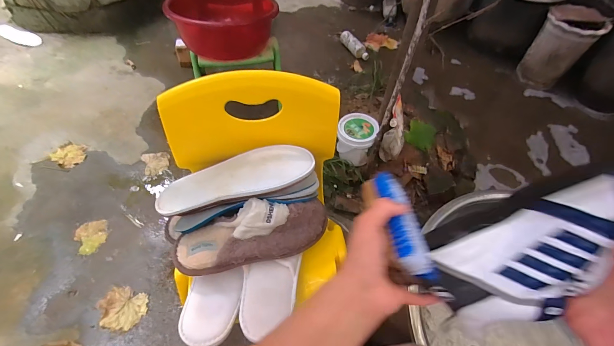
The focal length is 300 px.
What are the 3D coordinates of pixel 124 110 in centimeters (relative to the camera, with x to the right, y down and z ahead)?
(-67.7, -23.0, 110.1)

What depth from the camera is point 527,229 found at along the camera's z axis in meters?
0.284

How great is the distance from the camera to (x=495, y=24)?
1.309m

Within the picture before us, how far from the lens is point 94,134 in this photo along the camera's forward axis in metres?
1.024

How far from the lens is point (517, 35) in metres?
1.266

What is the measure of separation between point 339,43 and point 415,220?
1344 mm

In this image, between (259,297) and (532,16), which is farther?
(532,16)

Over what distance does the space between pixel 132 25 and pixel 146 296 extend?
126.6 centimetres

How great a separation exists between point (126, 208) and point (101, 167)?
0.209 metres

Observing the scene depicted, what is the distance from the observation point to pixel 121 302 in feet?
2.373

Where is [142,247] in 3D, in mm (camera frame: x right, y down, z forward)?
(-453, 206, 817)

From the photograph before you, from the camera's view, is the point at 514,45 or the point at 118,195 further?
the point at 514,45

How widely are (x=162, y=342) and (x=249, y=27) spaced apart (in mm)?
890

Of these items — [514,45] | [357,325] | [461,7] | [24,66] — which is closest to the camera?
[357,325]

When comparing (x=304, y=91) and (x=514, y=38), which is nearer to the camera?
(x=304, y=91)

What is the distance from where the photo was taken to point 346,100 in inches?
46.73

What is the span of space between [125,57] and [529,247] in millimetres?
1545

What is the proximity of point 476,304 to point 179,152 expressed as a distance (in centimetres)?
47.2

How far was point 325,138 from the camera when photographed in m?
0.540

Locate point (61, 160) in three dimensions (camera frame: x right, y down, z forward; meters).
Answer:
(-0.795, -0.040, 0.961)

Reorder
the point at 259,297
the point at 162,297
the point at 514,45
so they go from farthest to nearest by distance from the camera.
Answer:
the point at 514,45
the point at 162,297
the point at 259,297

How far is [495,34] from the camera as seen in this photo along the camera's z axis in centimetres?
132.6

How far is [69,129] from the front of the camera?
102.1cm
